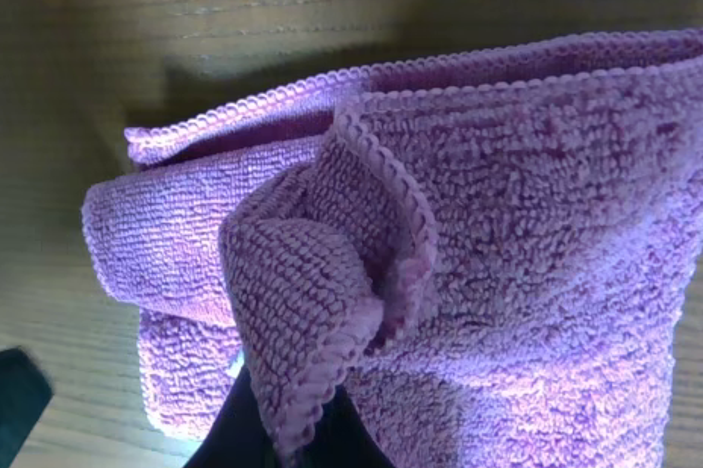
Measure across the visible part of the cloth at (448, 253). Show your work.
Physical span ≈ 14.3 cm
Opposite edges: (91, 253), (699, 253)
Span in pixels = 699 − 91 = 608 px
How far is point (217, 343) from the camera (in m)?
0.149
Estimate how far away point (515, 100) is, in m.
0.085
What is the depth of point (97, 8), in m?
0.151
